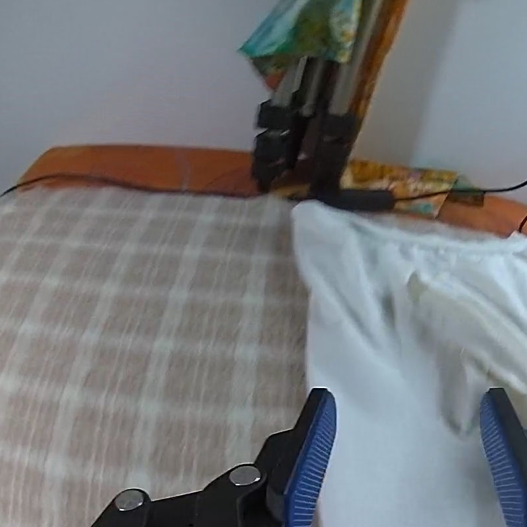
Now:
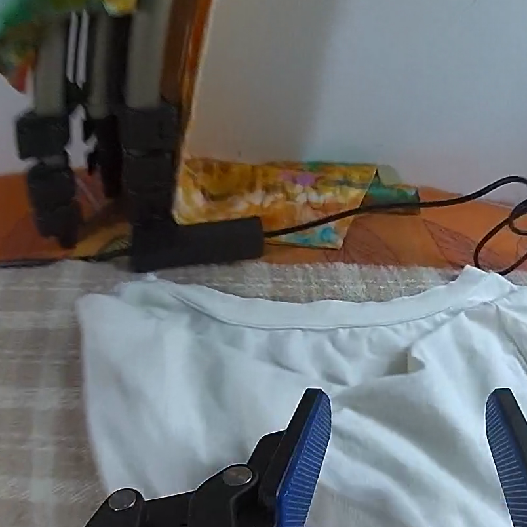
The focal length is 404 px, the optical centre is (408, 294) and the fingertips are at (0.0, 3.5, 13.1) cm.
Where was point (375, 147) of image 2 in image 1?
[455, 163]
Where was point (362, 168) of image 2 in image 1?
[449, 173]
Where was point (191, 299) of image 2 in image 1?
[354, 220]
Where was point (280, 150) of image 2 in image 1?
[397, 159]
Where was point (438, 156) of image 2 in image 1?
[495, 168]
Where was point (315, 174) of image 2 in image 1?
[421, 173]
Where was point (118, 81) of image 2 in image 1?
[326, 97]
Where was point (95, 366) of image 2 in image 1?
[303, 240]
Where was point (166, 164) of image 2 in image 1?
[344, 150]
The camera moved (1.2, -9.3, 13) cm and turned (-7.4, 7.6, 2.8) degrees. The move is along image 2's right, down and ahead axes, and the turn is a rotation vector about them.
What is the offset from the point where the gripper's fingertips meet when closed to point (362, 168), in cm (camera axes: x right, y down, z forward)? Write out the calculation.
Same point in image 1: (449, 173)
Lens distortion: small
With the camera's turn undone = (449, 173) rotated by (7.4, -7.6, -2.8) degrees = (388, 113)
Parallax in y = 113 - 168 = -55 px
Pixels from centre = 113 - 294 = -181 px
Depth = (focal length * move down - pixels from centre * move ahead) / parallax = (404 * (-9.3) - (-181) * 13) / (-55) = (-3757.2 - (-2353)) / (-55) = -1404.2 / (-55) = 25.5 cm
Right of the camera ~ -3.0 cm
Down from the camera ~ -8.3 cm
Offset = (right, down, depth) - fingertips = (-3.0, -8.3, 25.5) - (0.0, 3.5, 13.1) = (-3.0, -11.8, 12.4) cm
Between the fingers? no
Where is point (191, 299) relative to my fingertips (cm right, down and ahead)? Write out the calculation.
Same point in image 1: (354, 220)
Lens distortion: large, but it has little effect on this depth
With the camera's turn undone = (354, 220) rotated by (7.4, -7.6, -2.8) degrees = (290, 166)
Parallax in y = 166 - 299 = -133 px
Pixels from centre = 166 - 294 = -128 px
Depth = (focal length * move down - pixels from centre * move ahead) / parallax = (404 * (-9.3) - (-128) * 13) / (-133) = (-3757.2 - (-1664)) / (-133) = -2093.2 / (-133) = 15.7 cm
Right of the camera ~ -9.4 cm
Down from the camera ~ 0.3 cm
Offset = (right, down, depth) - fingertips = (-9.4, 0.3, 15.7) - (0.0, 3.5, 13.1) = (-9.4, -3.2, 2.6) cm
Between the fingers? no
